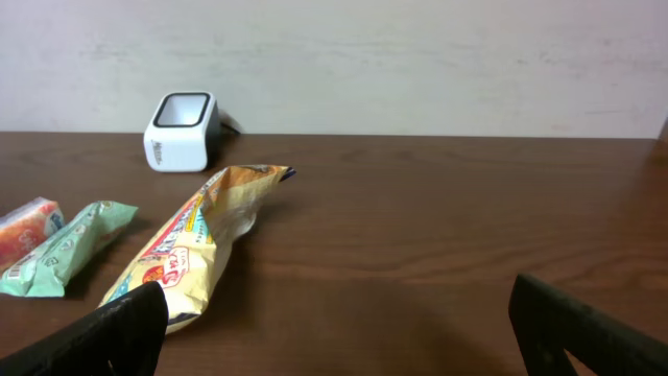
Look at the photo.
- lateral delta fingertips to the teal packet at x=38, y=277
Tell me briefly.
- 251 millimetres to the left, roughly.
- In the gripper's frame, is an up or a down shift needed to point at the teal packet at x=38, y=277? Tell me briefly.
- The gripper should go down.
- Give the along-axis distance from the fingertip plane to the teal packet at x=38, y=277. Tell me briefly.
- Close to 155 millimetres.
